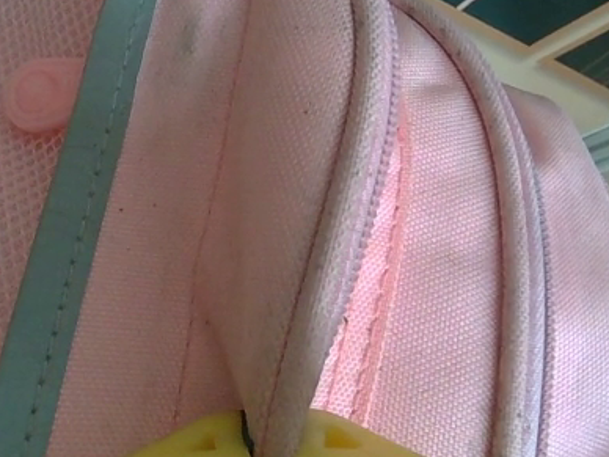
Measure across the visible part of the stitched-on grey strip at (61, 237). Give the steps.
True size ≈ 1.0 cm
Opposite edges: (39, 231), (95, 247)
Size in pixels = √((95 - 39)² + (247 - 231)²) = 58 px
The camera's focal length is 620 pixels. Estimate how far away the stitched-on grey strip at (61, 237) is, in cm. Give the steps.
Distance from the camera = focal length × true size / size in pixels = 620 × 1.0 / 58 = 10.7 cm
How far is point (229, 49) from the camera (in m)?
0.113
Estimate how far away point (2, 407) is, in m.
0.106
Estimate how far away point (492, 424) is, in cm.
11.5
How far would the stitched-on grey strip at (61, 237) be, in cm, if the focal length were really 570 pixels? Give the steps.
Distance from the camera = focal length × true size / size in pixels = 570 × 1.0 / 58 = 9.8 cm
